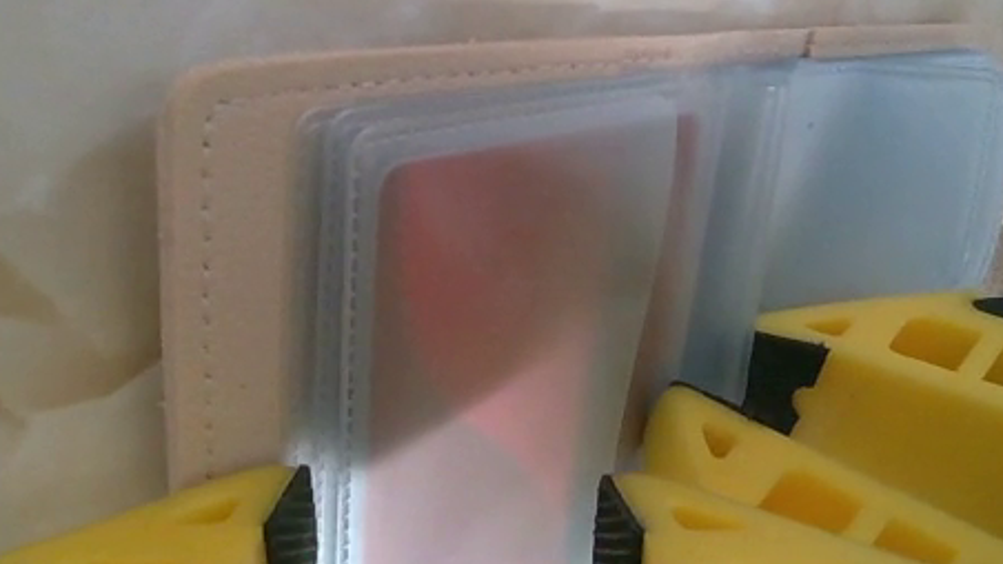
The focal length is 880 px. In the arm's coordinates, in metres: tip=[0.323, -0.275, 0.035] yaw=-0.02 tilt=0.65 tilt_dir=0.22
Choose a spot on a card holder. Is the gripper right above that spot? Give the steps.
Card holder: pixel (231, 254)
Where the gripper would land: (398, 462)
Offset right in the picture ≈ -0.018 m
Offset up in the picture ≈ 0.029 m
Picture right, in the arm's axes = (cos(yaw), sin(yaw)) = (cos(-0.02), sin(-0.02)) = (1.000, -0.020)
Picture up, in the arm's axes = (-sin(yaw), cos(yaw)) = (0.020, 1.000)
Move = offset right × picture right + offset up × picture up = -0.018 × (1.000, -0.020) + 0.029 × (0.020, 1.000) = (-0.017, 0.029) m
Goal = tip + move = (0.323, -0.275) + (-0.017, 0.029) = (0.306, -0.246) m
Distance to move = √((-0.017)² + 0.029²) = 0.034 m
Lined up (within 0.02 m)? 0.034 ≥ 0.02, so no
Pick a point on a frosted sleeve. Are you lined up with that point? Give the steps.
Frosted sleeve: pixel (360, 387)
Where the gripper would land: (398, 462)
Offset right in the picture ≈ -0.005 m
Offset up in the picture ≈ 0.011 m
Picture right, in the arm's axes = (cos(yaw), sin(yaw)) = (cos(-0.02), sin(-0.02)) = (1.000, -0.020)
Picture up, in the arm's axes = (-sin(yaw), cos(yaw)) = (0.020, 1.000)
Move = offset right × picture right + offset up × picture up = -0.005 × (1.000, -0.020) + 0.011 × (0.020, 1.000) = (-0.005, 0.011) m
Goal = tip + move = (0.323, -0.275) + (-0.005, 0.011) = (0.318, -0.264) m
Distance to move = √((-0.005)² + 0.011²) = 0.012 m
Lined up (within 0.02 m)? 0.012 < 0.02, so yes
